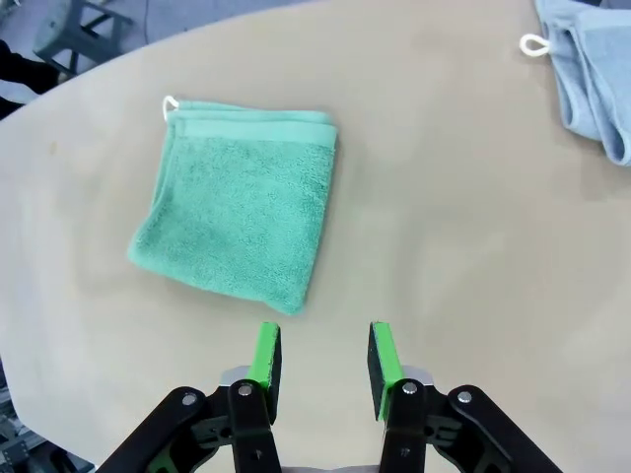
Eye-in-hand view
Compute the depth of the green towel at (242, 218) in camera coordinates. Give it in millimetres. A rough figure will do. 336 mm.
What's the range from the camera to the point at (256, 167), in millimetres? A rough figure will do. 325 mm.
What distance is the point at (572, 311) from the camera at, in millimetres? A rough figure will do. 270 mm.
